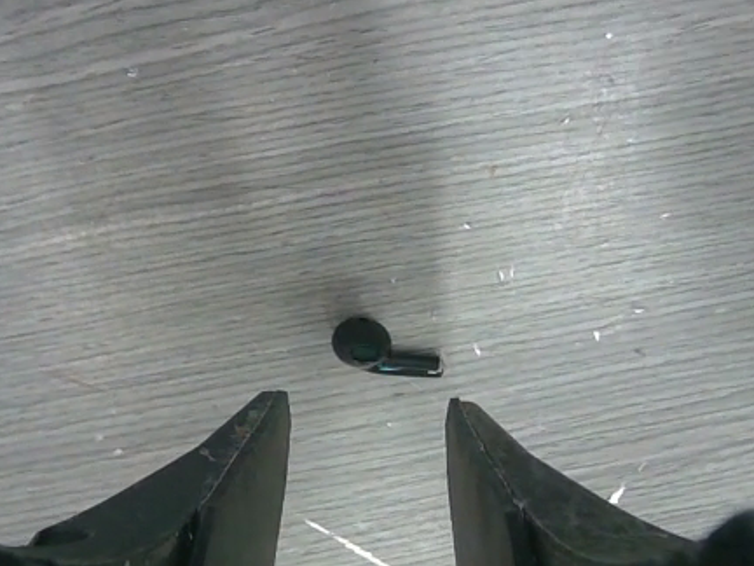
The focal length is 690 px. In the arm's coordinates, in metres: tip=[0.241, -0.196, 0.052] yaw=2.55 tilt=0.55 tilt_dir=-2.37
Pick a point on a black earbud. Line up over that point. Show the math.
Black earbud: pixel (360, 341)
Where the gripper would land: (349, 354)
Gap right in the image ~ 0.003 m
Gap up in the image ~ 0.003 m
Image right, in the arm's axes = (cos(yaw), sin(yaw)) = (cos(2.55), sin(2.55)) = (-0.830, 0.558)
Image up, in the arm's axes = (-sin(yaw), cos(yaw)) = (-0.558, -0.830)
Move = gap right * image right + gap up * image up = 0.003 * (-0.830, 0.558) + 0.003 * (-0.558, -0.830) = (-0.004, -0.001) m
Target = tip + move = (0.241, -0.196) + (-0.004, -0.001) = (0.237, -0.197) m
Length of the move = sqrt((-0.004)**2 + (-0.001)**2) = 0.004 m
Lined up before moving (within 0.02 m)? 0.004 < 0.02, so yes
